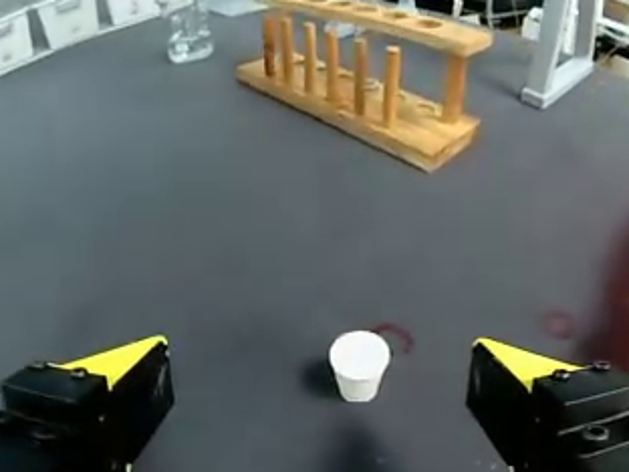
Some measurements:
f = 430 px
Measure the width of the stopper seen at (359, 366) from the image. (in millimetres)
21 millimetres.
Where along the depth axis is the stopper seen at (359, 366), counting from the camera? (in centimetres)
14.5 centimetres.
